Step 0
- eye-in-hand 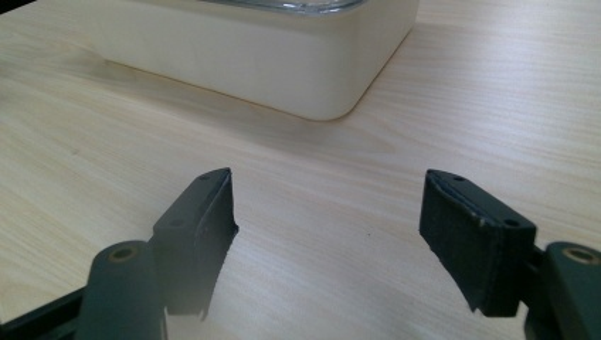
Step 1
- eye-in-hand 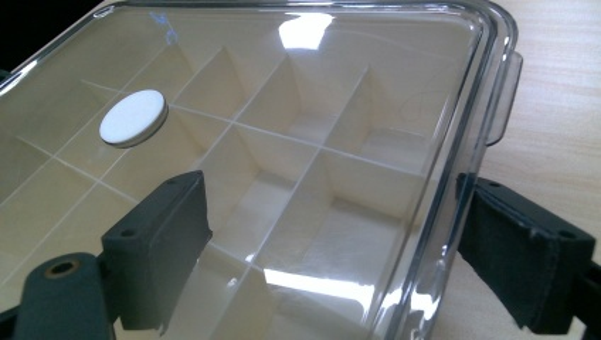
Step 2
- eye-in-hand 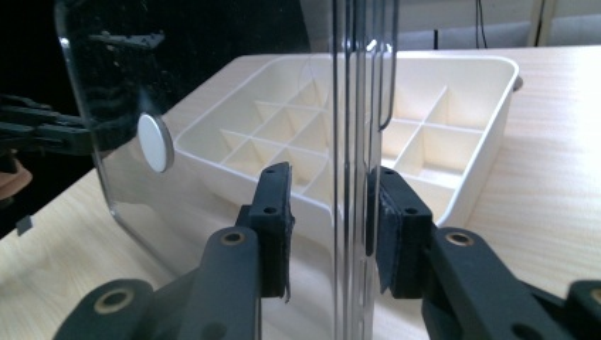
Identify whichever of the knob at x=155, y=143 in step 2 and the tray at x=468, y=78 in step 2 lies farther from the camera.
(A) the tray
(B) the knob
(A)
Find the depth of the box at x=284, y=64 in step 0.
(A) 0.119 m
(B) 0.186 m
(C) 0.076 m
(B)
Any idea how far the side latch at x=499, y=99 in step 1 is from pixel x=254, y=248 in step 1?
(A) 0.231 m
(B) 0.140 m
(B)
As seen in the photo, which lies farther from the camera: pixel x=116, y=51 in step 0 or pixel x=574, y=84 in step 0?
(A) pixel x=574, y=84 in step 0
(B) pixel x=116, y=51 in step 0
(B)
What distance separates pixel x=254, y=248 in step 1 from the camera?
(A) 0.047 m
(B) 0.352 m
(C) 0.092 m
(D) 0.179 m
(D)
